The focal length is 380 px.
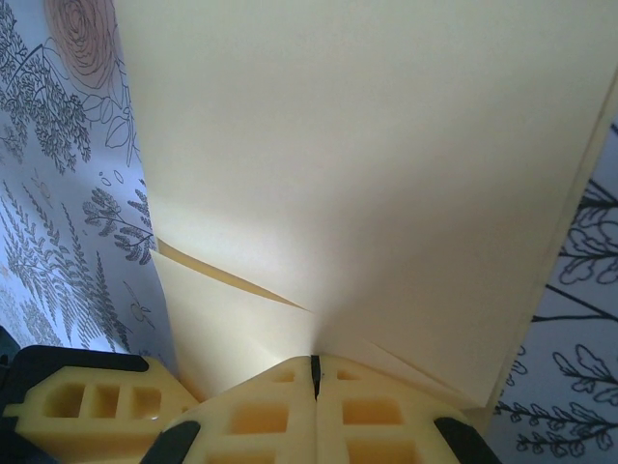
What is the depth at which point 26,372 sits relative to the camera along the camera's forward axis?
11.4 cm

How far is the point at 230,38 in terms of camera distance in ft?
0.252

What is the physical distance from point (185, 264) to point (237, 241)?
0.028 meters

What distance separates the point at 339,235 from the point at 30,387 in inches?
4.22

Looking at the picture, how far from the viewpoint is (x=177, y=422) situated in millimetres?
62

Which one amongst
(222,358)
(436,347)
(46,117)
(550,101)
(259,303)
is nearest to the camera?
(550,101)

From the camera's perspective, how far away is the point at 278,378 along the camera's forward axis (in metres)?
0.079

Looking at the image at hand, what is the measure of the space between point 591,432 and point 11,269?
1.049 ft

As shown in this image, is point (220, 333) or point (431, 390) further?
point (220, 333)

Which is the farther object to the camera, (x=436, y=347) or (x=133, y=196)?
(x=133, y=196)

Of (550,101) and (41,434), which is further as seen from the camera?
(41,434)

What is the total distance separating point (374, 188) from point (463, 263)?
0.020 meters

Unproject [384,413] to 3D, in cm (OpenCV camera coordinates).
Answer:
(1.4, 3.4, 7.1)

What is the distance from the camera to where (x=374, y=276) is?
7.5 cm

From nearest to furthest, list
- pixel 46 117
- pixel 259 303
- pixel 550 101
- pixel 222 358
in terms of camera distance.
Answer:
pixel 550 101 < pixel 259 303 < pixel 222 358 < pixel 46 117

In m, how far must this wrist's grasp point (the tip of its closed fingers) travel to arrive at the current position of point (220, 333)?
0.038

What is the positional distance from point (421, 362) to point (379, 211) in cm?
3.2

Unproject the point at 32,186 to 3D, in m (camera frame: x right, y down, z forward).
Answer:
(-0.133, -0.022, 0.177)

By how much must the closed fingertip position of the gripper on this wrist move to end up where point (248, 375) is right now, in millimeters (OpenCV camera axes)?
(-21, 8, 22)

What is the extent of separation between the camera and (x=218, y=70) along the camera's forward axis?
3.22 inches

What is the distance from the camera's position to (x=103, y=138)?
0.399ft

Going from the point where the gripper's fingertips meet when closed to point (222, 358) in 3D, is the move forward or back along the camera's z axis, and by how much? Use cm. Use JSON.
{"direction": "forward", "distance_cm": 2.8}

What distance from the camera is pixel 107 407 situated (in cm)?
12.4

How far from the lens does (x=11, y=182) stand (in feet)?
0.637

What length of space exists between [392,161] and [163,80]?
6.4 centimetres

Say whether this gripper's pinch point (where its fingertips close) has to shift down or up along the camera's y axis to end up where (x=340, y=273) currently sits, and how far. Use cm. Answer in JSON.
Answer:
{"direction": "up", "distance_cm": 2.7}

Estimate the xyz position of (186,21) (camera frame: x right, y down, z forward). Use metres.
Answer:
(-0.028, -0.046, 0.082)
